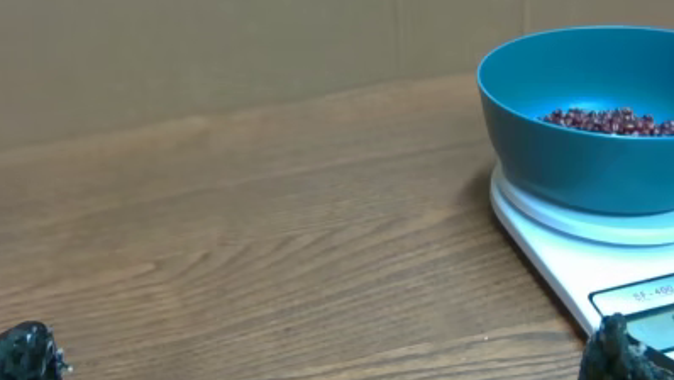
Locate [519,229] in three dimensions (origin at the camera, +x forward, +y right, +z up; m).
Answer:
(0.348, 0.114, -0.025)

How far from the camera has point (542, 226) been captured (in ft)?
1.133

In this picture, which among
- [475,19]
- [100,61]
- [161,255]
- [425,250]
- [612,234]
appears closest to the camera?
[612,234]

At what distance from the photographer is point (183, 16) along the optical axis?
0.553 meters

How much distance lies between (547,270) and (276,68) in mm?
379

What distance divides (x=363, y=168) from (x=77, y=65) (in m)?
0.326

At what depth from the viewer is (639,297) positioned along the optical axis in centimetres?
29.4

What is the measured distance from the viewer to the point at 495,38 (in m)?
0.619

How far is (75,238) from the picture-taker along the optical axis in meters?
0.433

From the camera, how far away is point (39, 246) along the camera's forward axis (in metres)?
0.428

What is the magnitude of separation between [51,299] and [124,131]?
0.259 meters

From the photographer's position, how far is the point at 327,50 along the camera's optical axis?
59.6 cm

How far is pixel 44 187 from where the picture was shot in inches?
20.02

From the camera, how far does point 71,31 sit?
21.34 inches

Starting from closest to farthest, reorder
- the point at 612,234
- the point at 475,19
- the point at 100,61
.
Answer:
the point at 612,234, the point at 100,61, the point at 475,19

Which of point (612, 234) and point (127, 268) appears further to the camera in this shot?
point (127, 268)

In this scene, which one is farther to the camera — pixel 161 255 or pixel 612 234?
pixel 161 255

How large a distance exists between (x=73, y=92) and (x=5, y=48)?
7.5 cm

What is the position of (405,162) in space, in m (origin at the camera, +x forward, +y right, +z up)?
(0.472, 0.058, 0.024)

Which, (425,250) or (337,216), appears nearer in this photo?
(425,250)

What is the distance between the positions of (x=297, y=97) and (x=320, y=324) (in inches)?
13.36

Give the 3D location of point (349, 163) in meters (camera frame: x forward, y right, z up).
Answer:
(0.480, 0.011, 0.023)
